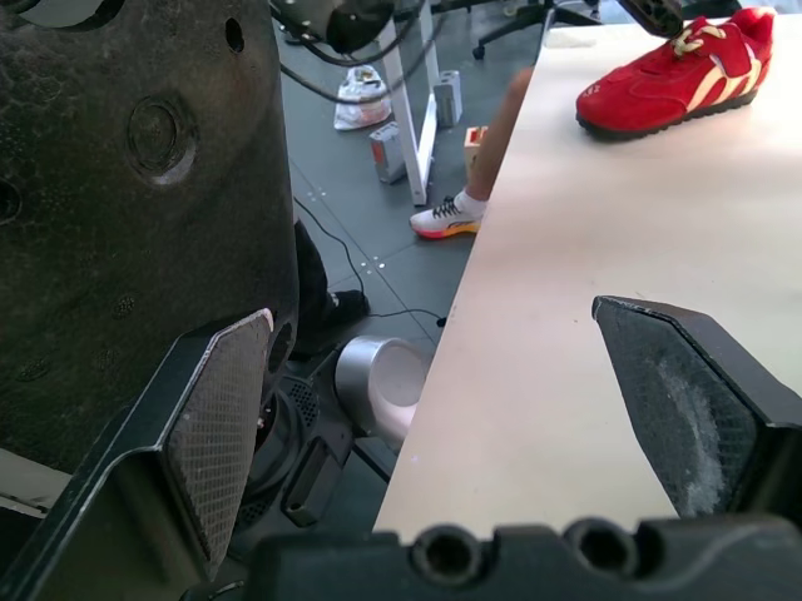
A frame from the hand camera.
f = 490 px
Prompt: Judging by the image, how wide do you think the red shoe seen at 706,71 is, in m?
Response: Something like 0.070m.

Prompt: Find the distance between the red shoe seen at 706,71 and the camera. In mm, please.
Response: It's roughly 375mm from the lens.

